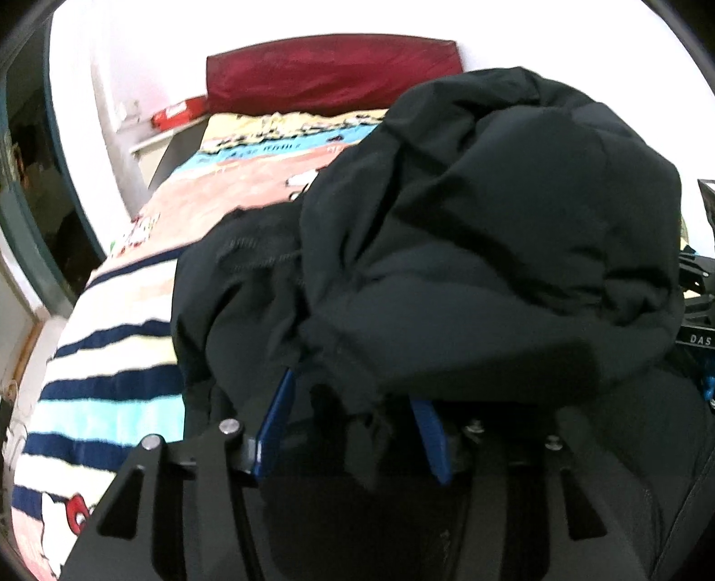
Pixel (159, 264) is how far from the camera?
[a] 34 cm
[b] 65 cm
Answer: a
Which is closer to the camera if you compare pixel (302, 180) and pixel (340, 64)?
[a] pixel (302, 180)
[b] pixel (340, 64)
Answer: a
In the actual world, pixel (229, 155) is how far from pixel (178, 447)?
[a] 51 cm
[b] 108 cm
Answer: b
